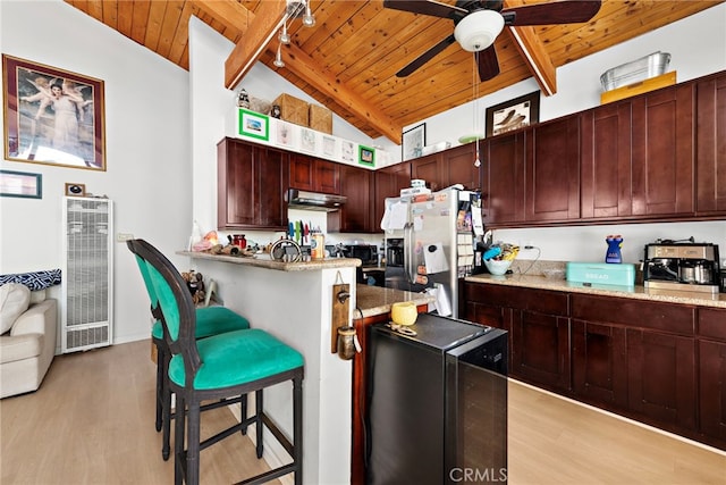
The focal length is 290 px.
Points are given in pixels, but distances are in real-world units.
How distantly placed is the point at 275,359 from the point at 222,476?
87 centimetres

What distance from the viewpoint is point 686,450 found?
65.2 inches

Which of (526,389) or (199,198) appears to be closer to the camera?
(526,389)

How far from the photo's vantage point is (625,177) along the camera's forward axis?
2.18 meters

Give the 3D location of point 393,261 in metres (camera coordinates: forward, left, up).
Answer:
(3.30, -0.35, -0.22)

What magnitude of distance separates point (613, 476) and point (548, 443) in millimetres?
299

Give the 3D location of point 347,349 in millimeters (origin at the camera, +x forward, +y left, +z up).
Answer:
(1146, 61, -428)

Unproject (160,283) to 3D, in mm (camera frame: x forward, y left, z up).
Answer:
(1050, 744, -150)

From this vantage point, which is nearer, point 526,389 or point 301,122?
point 526,389

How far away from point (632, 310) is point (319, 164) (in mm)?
3291

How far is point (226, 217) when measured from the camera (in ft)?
9.78

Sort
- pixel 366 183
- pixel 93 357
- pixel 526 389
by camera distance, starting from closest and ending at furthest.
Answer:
pixel 526 389 < pixel 93 357 < pixel 366 183

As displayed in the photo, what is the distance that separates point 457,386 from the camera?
98cm

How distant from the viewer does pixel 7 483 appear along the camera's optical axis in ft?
4.61

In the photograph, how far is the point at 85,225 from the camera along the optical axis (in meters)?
3.12

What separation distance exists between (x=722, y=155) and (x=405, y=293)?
7.16 feet

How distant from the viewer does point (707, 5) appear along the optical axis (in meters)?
2.10

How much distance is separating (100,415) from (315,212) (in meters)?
2.91

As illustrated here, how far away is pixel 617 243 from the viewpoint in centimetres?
228

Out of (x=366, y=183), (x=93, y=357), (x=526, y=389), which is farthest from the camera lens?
(x=366, y=183)

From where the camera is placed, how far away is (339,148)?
3865 millimetres

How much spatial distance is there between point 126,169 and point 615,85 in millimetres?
5023
